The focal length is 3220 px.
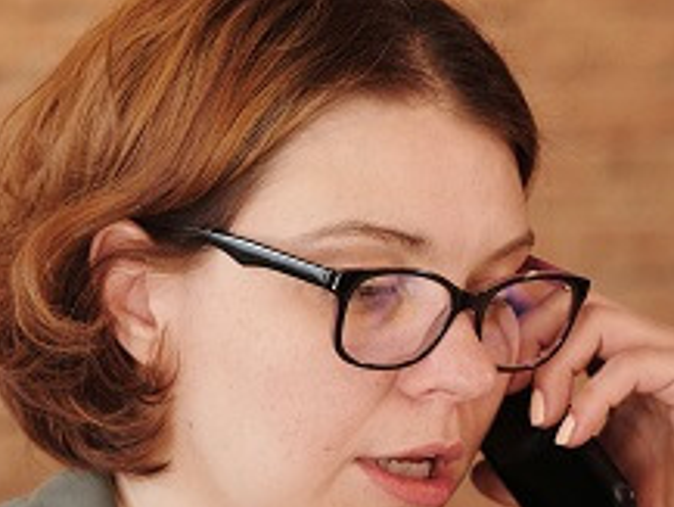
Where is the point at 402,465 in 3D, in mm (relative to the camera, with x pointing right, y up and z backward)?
(30, -98, -1513)

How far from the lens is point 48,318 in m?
1.55

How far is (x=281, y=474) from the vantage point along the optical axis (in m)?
1.50

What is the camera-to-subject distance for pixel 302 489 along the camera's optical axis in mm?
1500

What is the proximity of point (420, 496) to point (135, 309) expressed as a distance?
165 millimetres

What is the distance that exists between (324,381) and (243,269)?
63 mm

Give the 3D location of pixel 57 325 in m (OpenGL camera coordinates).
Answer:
(-0.13, -0.03, -1.55)

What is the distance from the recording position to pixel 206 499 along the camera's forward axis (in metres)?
1.56

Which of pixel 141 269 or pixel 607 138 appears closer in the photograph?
pixel 141 269

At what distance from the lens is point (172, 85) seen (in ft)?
4.86

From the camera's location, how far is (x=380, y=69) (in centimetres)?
150

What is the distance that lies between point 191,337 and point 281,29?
15cm

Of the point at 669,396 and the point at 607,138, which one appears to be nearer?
the point at 669,396

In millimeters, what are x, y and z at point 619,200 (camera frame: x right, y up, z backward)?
(379, 71, -4486)

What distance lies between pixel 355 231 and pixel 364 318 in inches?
1.6

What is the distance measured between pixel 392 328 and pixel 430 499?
0.09m

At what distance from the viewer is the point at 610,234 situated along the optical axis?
177 inches

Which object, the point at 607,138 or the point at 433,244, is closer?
the point at 433,244

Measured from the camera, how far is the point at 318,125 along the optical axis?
148 cm

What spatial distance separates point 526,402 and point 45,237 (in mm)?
265

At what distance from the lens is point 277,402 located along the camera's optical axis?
1493 mm
